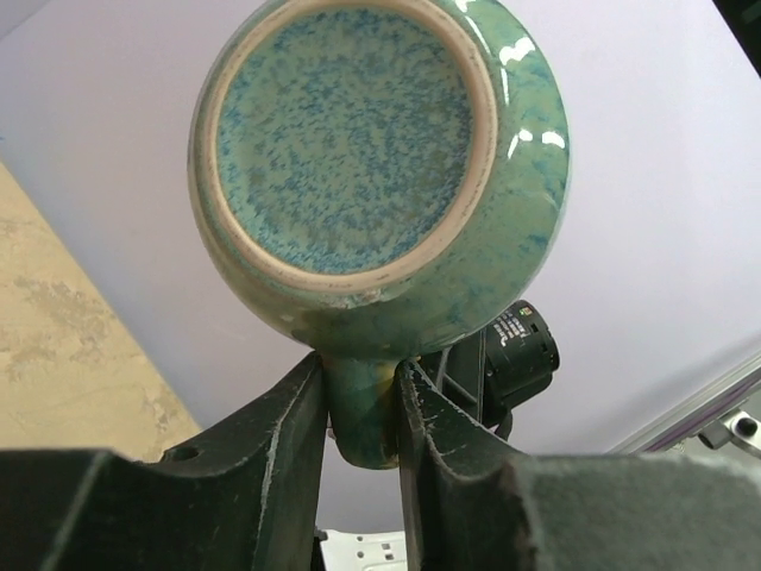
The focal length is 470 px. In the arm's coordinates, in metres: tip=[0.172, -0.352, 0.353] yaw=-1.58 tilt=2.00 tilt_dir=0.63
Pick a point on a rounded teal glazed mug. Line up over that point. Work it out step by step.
Rounded teal glazed mug: at (378, 157)
Spot straight below the gripper: below the image
Offset right in the image: about -0.043 m
Offset up in the image: about -0.043 m (measured parallel to the ground, though from here the point appears above the landing spot)
Image right, in the arm's axes = (cos(yaw), sin(yaw)) = (cos(-1.58), sin(-1.58)) = (-0.009, -1.000)
Image up, in the arm's axes = (-sin(yaw), cos(yaw)) = (1.000, -0.009)
Move = offset right * image right + offset up * image up = -0.043 * (-0.009, -1.000) + (-0.043) * (1.000, -0.009) = (-0.043, 0.043) m
New position = tip + move = (0.172, -0.352) + (-0.043, 0.043) = (0.129, -0.309) m
Distance to move = sqrt((-0.043)^2 + 0.043^2) = 0.061 m
Lined up before moving (within 0.02 m)? 0.061 >= 0.02, so no
